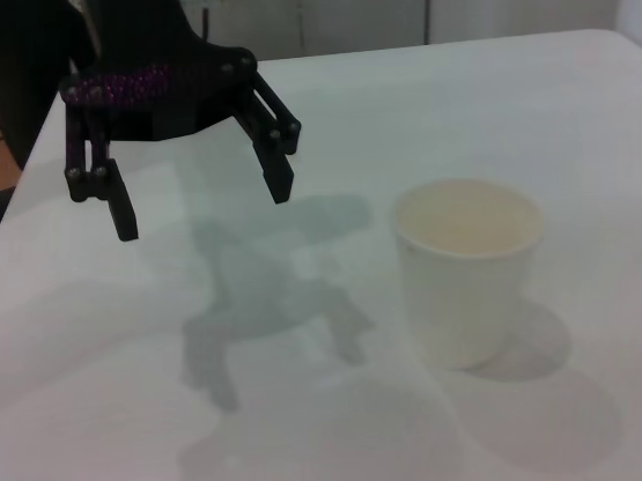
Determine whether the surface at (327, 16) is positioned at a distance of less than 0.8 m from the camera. No.
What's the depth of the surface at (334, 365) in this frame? Close to 38.2 cm.
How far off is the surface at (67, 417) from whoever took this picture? 36.0 cm from the camera.
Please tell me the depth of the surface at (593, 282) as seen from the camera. The surface at (593, 282) sits about 43.3 cm away.
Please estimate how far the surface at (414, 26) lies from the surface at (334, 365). Roughly 144.9 cm in a straight line.
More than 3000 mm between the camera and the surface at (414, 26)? No.
